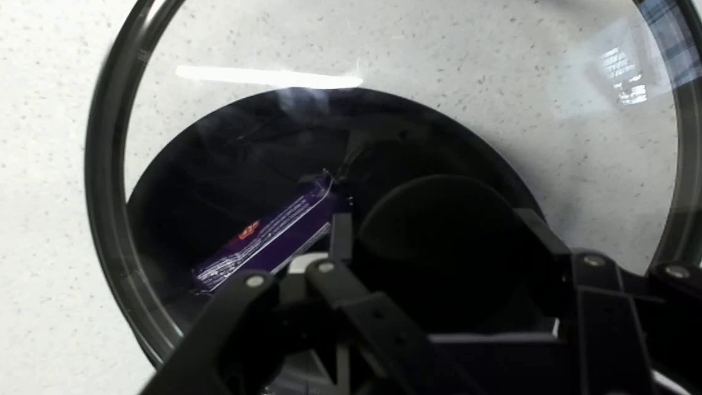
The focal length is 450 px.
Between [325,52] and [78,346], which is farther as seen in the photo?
[78,346]

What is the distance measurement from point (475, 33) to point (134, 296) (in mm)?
242

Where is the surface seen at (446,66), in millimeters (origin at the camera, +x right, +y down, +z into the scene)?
(61, -84, 287)

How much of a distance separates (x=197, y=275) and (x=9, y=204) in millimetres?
164

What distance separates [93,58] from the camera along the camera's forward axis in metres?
0.300

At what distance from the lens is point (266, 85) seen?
29.9cm

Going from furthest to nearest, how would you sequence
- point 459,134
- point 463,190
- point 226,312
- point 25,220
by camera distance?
point 25,220 > point 459,134 > point 463,190 > point 226,312

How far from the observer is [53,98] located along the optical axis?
31.3 centimetres

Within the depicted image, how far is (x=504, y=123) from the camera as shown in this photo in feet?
0.978

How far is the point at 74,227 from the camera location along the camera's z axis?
0.351 meters

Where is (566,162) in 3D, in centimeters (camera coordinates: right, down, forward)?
(14.5, -2.4, 30.6)

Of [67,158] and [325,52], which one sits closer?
[325,52]

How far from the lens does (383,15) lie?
10.95 inches

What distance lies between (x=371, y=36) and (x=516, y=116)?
10.8 cm

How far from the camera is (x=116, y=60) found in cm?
18.5

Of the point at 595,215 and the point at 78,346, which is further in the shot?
the point at 78,346

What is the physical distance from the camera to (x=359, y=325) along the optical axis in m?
0.090

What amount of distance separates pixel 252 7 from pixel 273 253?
0.159 metres

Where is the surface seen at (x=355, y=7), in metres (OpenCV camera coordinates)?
(0.003, -0.118, 0.277)

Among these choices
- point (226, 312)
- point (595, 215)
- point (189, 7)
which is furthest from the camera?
point (595, 215)

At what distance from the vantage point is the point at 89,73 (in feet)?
0.999

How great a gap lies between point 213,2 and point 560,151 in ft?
0.806

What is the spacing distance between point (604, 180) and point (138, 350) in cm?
39.5
